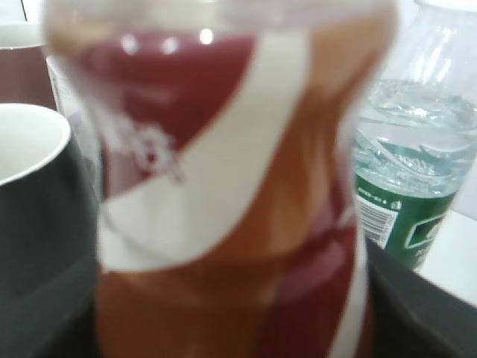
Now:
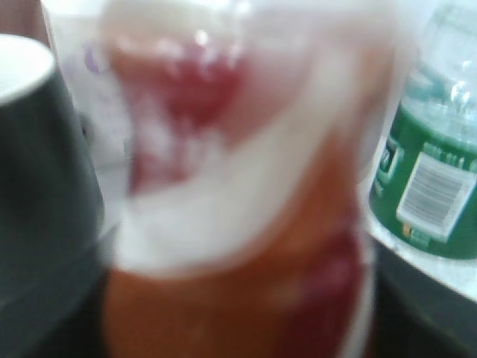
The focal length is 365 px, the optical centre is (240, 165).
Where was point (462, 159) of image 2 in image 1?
[385, 201]
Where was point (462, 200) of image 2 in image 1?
[388, 230]
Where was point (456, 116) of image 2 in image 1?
[379, 170]
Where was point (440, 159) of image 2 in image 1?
[370, 200]
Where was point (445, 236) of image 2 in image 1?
hidden
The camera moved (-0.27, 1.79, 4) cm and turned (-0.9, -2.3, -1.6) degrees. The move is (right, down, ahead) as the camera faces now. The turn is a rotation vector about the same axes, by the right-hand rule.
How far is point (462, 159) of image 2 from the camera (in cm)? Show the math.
Match in image 1: (385, 201)
Lens distortion: small
With the camera's turn undone = (385, 201) rotated by (0.9, 2.3, 1.6) degrees = (401, 200)
Disparity in x = 401 - 462 = -61 px
Pixels from centre = 401 - 240 = 161 px
Depth = (focal length * move right - pixels from centre * move ahead) / disparity = (365 * (-0.27) - 161 * 4) / (-61) = (-98.55 - 644) / (-61) = -742.55 / (-61) = 12.2 cm
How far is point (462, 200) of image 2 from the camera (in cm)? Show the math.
Match in image 1: (388, 230)
Lens distortion: small
With the camera's turn undone = (388, 230) rotated by (0.9, 2.3, 1.6) degrees = (403, 230)
Disparity in x = 403 - 462 = -59 px
Pixels from centre = 403 - 240 = 163 px
Depth = (focal length * move right - pixels from centre * move ahead) / disparity = (365 * (-0.27) - 163 * 4) / (-59) = (-98.55 - 652) / (-59) = -750.55 / (-59) = 12.7 cm
